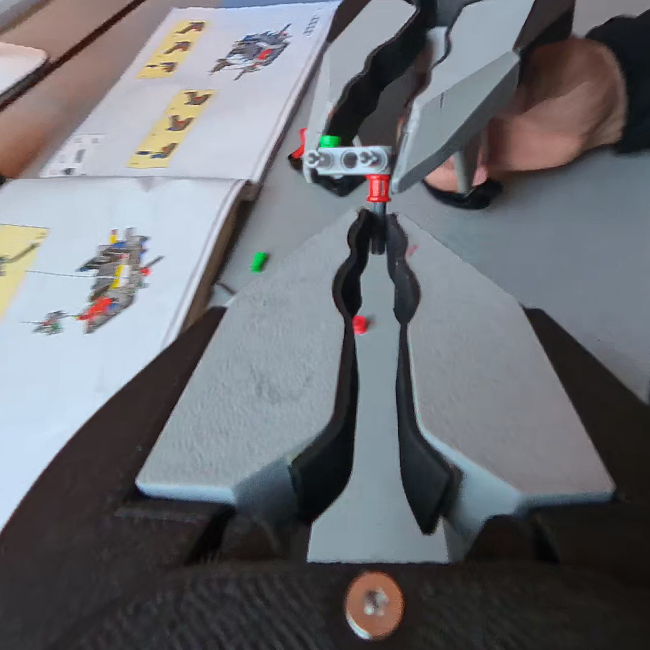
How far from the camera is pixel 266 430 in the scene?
76 mm

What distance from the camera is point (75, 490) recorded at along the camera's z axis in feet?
0.235

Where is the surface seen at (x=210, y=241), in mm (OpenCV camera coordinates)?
(-68, -54, 306)

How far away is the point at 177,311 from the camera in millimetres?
290

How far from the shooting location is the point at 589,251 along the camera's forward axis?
25.0 cm

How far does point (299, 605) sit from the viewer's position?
55mm

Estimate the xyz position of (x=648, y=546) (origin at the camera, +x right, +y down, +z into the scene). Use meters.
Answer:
(0.039, 0.026, 0.058)

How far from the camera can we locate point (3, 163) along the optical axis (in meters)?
0.438

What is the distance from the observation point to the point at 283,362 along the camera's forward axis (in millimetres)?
86

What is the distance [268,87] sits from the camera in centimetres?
39.6

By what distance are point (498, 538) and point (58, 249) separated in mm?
354

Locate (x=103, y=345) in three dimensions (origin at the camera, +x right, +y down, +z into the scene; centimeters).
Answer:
(-12.1, 0.8, 29.5)

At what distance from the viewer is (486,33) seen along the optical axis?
153mm
